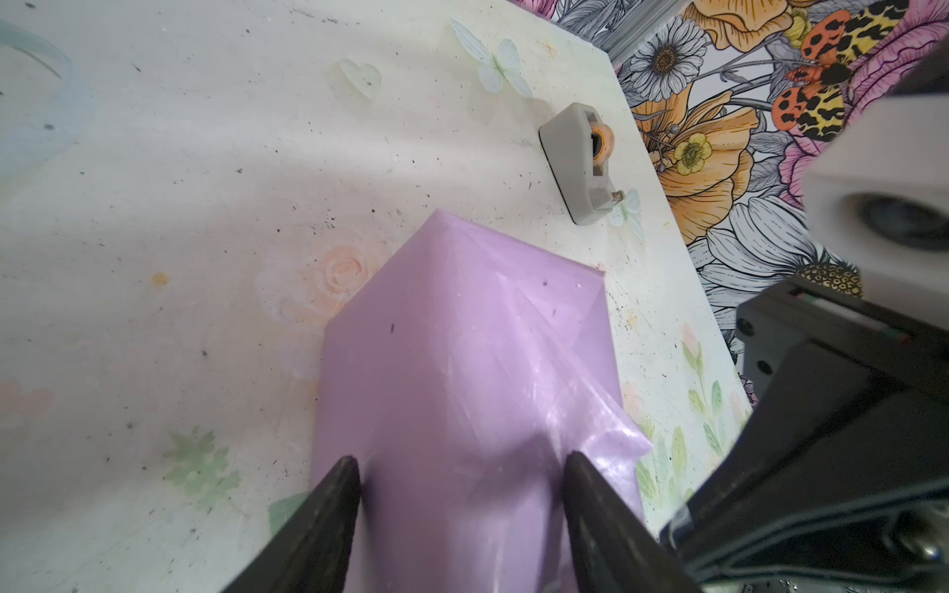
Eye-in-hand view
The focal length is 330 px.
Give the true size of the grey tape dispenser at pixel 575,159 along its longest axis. 11.8cm.
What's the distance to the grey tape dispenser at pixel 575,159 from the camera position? About 36.4cm.
